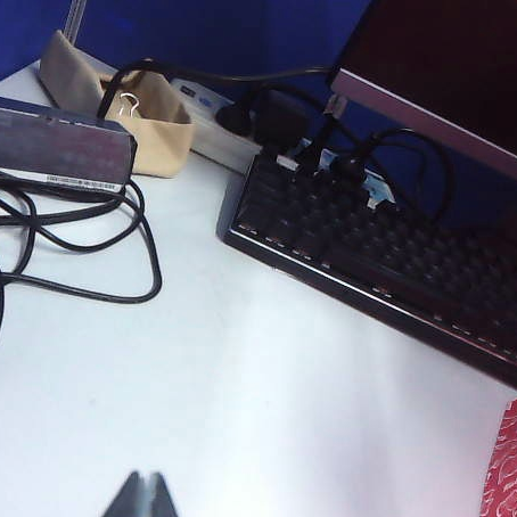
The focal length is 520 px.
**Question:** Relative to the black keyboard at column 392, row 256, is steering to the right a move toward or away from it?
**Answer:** Toward

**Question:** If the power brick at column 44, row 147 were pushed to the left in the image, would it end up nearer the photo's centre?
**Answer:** No

